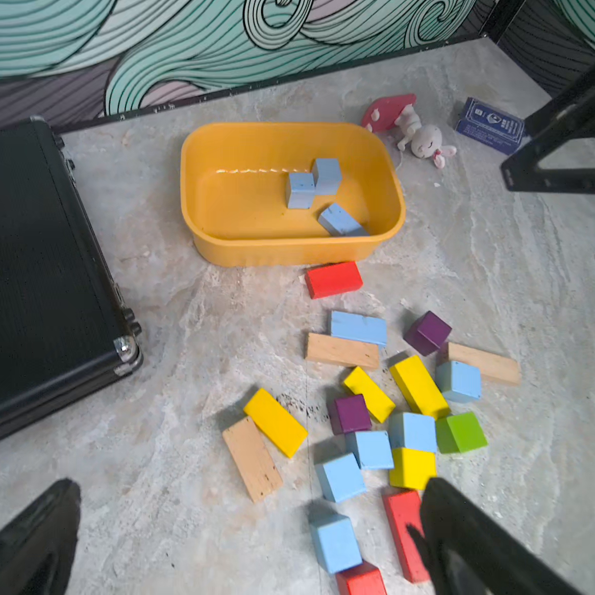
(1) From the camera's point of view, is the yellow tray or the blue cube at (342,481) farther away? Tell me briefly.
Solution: Probably the yellow tray.
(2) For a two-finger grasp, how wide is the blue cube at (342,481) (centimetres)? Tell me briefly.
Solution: Just about 3.6 cm.
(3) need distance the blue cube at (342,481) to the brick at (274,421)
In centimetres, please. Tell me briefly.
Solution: About 7.4 cm, straight-line.
